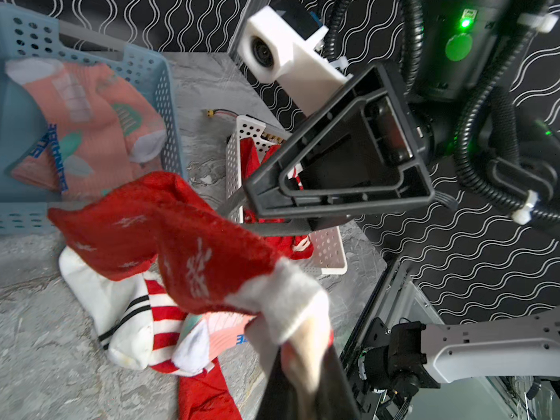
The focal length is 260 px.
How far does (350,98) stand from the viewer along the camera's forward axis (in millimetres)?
137

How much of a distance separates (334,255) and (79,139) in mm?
425

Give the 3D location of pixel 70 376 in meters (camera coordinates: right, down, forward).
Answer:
(-0.222, 0.167, 0.319)

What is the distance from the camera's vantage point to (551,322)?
0.901 ft

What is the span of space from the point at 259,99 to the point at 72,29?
1.306 feet

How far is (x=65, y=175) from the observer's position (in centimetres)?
36.6

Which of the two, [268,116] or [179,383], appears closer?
[179,383]

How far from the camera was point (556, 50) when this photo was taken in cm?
35.8

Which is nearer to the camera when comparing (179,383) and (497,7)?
(497,7)

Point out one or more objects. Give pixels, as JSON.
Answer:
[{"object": "white cuff", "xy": [285, 300]}]

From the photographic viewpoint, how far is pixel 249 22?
13.9cm

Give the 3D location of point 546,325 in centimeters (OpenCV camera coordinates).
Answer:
(31.0, 12.6, 27.7)

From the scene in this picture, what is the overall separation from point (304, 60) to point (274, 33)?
0.069 feet

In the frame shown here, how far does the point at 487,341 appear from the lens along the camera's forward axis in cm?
31.5

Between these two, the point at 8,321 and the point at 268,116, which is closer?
the point at 8,321

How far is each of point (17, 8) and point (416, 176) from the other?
1.802ft

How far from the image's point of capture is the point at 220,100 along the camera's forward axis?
646 millimetres

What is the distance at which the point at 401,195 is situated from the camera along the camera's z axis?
0.13 metres
